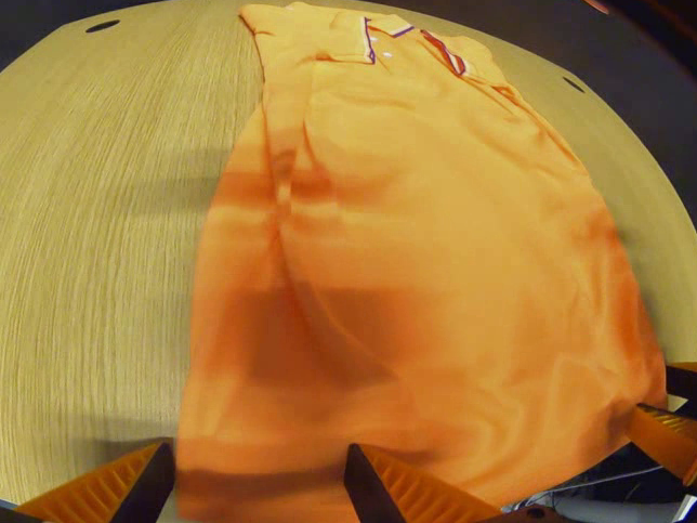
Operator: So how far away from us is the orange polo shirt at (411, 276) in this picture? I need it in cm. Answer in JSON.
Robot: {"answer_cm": 17.2}
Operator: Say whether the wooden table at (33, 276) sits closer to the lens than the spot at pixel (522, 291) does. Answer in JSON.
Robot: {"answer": true}
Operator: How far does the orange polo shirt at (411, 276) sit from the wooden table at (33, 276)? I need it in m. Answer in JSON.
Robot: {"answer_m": 0.202}
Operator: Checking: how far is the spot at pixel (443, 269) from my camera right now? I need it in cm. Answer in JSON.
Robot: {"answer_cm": 17.9}
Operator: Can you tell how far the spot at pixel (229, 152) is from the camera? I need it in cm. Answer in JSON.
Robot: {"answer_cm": 19.0}
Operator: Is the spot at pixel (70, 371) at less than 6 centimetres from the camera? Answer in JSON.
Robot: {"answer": false}
